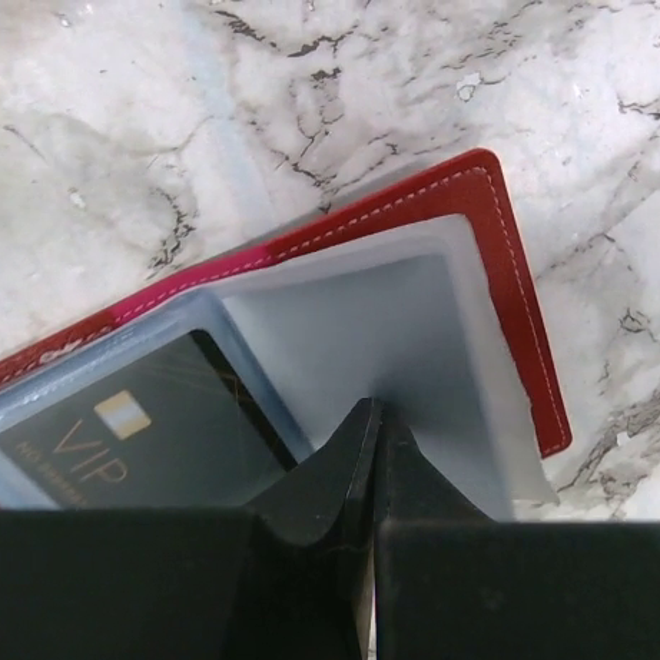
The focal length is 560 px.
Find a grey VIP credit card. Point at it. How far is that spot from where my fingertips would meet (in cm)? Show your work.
Where the fingertips would meet: at (376, 421), depth ≈ 14.9 cm
Grey VIP credit card: at (169, 430), depth ≈ 14.4 cm
Ahead = object depth − fingertip depth = 14.4 − 14.9 = -0.5 cm
Right of the fingertips ≈ -5.3 cm
Down from the fingertips ≈ 0.2 cm
Distance = √(ahead² + right² + down²) = √((-0.5)² + (-5.3)² + 0.2²) = 5.3 cm
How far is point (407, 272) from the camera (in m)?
0.125
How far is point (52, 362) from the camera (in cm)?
13.4
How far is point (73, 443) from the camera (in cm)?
13.8
